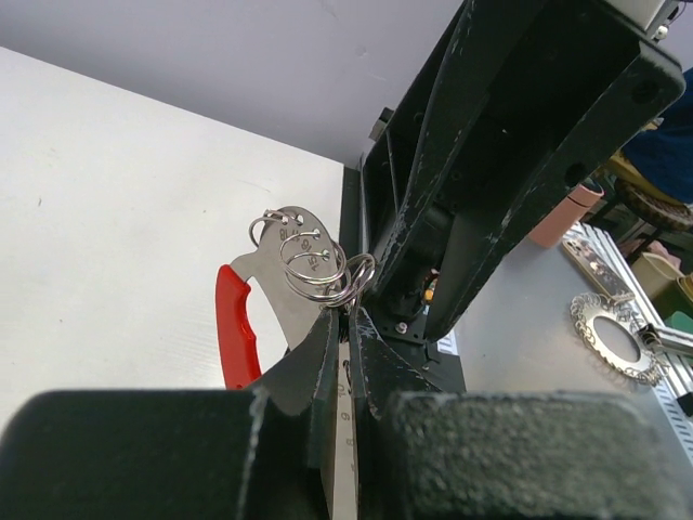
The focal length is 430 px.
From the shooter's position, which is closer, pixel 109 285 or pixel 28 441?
pixel 28 441

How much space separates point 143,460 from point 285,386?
5.0 centimetres

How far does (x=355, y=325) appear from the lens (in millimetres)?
123

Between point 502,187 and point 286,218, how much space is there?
0.283 feet

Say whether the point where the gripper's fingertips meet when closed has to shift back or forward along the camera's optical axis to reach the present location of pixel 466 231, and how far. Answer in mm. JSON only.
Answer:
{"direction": "forward", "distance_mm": 29}

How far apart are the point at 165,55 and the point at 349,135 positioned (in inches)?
12.70

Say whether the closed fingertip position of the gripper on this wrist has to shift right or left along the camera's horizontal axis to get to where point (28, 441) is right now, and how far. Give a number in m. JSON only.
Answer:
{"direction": "left", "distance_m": 0.023}

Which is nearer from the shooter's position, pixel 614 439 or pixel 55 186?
pixel 614 439

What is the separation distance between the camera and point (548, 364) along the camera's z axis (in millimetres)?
582

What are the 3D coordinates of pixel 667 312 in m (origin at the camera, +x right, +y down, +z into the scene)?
(1.683, 0.241, 2.219)

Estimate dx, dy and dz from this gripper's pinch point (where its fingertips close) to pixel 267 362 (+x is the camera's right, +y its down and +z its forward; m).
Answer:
(-0.081, 0.080, 0.282)

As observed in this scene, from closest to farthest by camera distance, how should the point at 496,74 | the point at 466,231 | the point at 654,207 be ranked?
the point at 496,74
the point at 466,231
the point at 654,207

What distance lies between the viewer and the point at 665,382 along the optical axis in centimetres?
65.1

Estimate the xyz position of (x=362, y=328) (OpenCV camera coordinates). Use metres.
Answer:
(0.004, 0.017, 0.120)

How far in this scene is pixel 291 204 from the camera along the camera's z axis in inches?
24.08

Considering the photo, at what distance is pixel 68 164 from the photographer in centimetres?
51.0

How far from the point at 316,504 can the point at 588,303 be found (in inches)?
29.88

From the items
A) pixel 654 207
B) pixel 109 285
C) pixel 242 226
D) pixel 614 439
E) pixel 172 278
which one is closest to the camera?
pixel 614 439

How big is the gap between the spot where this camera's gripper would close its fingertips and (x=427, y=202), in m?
0.05

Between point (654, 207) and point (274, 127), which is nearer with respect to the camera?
point (274, 127)

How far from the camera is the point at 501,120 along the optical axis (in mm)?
172

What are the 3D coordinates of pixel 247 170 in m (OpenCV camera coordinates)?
(-0.150, -0.142, 0.627)

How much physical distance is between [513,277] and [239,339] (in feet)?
1.94

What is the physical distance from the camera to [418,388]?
0.258 ft

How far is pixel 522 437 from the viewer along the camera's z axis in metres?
0.03

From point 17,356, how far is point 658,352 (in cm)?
86.7

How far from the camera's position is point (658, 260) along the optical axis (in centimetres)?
243.0
